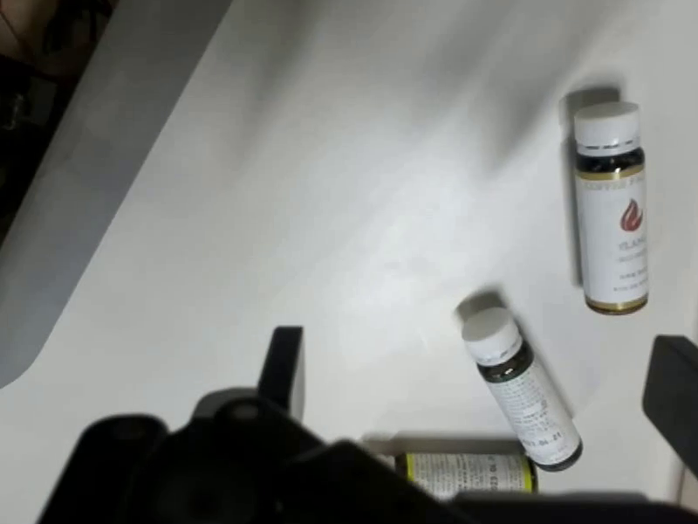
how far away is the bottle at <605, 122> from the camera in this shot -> about 22.1 cm
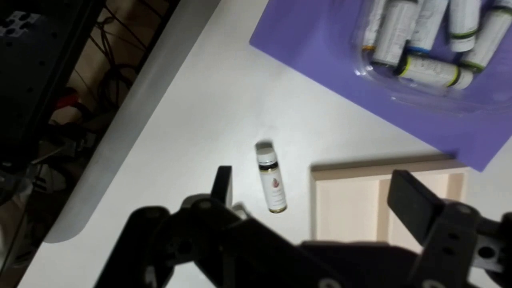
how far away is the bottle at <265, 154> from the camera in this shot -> about 33.1 cm
